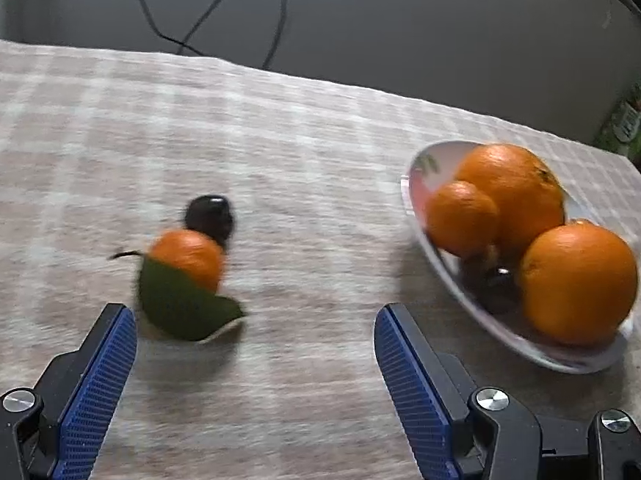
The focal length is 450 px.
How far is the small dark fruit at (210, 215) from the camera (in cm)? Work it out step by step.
Actual span ≈ 2.5 cm
Edges: (189, 202), (234, 230)
Span in the image = √((234 − 189)² + (230 − 202)²) = 53 px
Distance from the camera = focal length × actual span / span in the image = 450 × 2.5 / 53 = 21.2 cm
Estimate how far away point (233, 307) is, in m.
0.178
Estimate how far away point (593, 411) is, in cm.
17.7
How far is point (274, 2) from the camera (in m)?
0.588
